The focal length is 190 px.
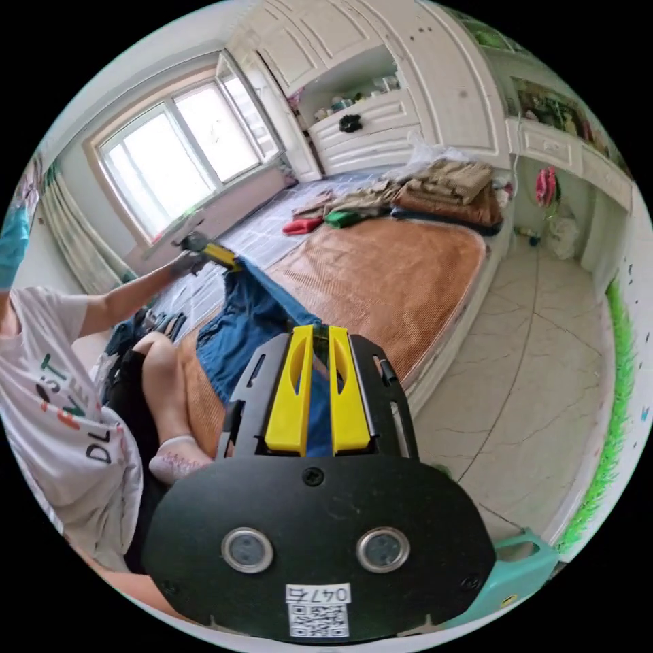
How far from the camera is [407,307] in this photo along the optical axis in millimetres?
369

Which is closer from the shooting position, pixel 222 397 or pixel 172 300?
pixel 222 397

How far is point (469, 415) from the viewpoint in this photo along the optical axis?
1.938 feet

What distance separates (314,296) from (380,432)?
46.7 centimetres

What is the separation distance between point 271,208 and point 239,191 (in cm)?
52.6

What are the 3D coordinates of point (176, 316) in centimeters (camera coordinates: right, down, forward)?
(-74.4, -6.5, 75.9)

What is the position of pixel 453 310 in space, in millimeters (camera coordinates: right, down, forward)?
(253, -39, 334)

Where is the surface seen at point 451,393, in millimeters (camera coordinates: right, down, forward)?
(515, 265, 672)

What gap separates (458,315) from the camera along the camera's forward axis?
33.6cm

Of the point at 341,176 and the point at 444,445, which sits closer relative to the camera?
the point at 444,445

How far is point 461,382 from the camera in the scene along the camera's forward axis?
679mm

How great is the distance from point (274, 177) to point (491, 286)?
2462mm

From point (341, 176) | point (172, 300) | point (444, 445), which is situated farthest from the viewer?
point (341, 176)

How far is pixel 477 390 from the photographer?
62.9 centimetres

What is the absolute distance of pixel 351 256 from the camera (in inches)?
22.51

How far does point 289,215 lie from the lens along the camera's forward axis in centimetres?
119.1

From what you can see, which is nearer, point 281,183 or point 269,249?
point 269,249

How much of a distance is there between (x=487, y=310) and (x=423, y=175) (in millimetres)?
767

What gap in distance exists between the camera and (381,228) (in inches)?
24.46

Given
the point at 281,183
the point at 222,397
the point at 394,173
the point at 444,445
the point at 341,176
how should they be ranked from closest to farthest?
the point at 222,397 < the point at 444,445 < the point at 394,173 < the point at 341,176 < the point at 281,183

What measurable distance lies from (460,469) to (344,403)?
2.625 ft

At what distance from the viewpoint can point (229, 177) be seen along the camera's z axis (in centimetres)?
169.6

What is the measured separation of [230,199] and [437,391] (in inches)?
99.61
